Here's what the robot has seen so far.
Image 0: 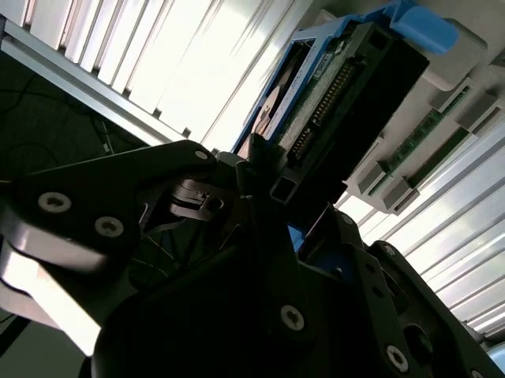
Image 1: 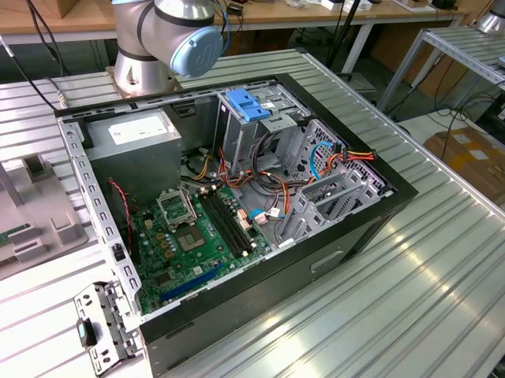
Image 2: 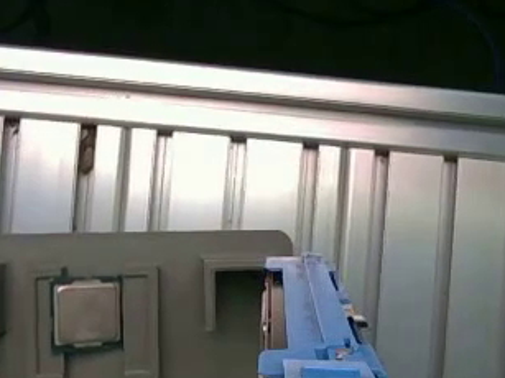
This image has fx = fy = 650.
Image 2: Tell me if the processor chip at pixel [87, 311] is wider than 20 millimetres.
yes
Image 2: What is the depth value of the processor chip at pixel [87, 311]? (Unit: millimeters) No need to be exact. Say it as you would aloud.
three hundred twenty-eight millimetres
